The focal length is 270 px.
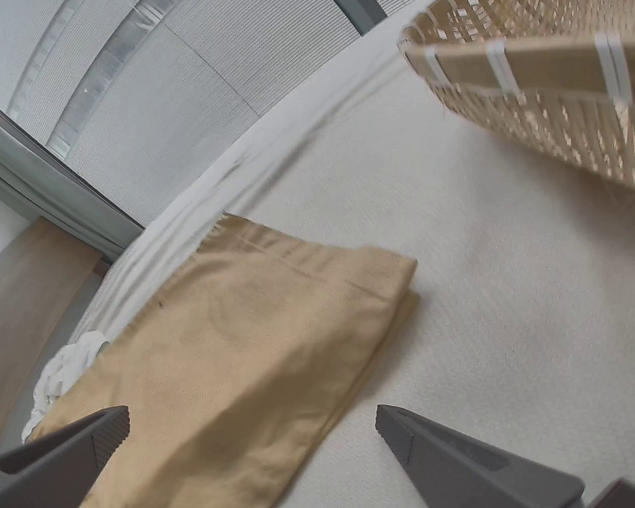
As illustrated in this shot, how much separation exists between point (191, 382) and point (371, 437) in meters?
0.112

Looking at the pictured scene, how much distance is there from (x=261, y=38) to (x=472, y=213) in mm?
1102

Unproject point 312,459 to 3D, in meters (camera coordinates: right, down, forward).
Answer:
(0.002, 0.088, 0.097)

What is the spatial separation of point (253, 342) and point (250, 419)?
0.146 feet

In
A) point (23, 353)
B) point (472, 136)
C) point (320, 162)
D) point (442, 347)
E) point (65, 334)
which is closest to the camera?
point (442, 347)

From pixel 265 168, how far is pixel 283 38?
2.747 feet

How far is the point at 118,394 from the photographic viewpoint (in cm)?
16.3

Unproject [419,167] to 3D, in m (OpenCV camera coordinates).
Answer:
(0.071, -0.058, 0.179)

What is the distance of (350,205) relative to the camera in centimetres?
20.1

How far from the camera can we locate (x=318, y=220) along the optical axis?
21.5 cm

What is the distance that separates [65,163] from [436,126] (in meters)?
1.459

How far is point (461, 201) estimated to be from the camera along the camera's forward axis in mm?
140

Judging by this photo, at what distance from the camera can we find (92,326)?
53.3 cm

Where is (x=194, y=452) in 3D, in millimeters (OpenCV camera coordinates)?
(-54, 95, 97)

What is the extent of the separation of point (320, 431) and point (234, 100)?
1.120 m

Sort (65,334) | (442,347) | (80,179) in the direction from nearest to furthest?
(442,347) → (65,334) → (80,179)

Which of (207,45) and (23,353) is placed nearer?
(23,353)

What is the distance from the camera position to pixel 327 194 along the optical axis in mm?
232

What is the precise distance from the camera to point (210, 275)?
0.234 m

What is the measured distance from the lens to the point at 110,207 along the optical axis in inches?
38.29

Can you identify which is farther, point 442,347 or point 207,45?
point 207,45

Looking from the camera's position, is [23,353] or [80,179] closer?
[23,353]

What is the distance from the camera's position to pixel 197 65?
83.8 centimetres
